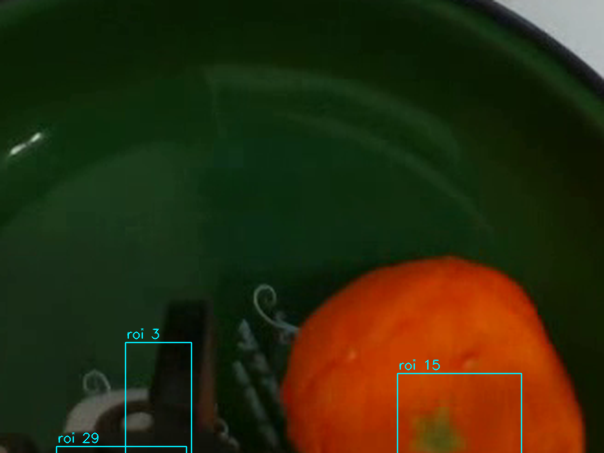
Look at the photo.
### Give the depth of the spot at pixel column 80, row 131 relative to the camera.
Roughly 9.8 inches.

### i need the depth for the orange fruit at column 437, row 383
Roughly 8.4 inches.

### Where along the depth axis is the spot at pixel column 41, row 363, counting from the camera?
Roughly 9.7 inches.

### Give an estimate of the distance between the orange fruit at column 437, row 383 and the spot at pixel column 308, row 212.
Roughly 2.1 inches.

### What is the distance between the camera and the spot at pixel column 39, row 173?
Roughly 9.8 inches.

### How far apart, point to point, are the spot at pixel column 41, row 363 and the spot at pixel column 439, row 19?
Roughly 4.5 inches.

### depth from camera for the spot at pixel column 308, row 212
Roughly 9.7 inches.

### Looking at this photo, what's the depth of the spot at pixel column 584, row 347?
Roughly 9.4 inches.

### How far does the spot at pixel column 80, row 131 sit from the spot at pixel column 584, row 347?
Roughly 4.7 inches.

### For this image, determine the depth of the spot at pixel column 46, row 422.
Roughly 9.6 inches.

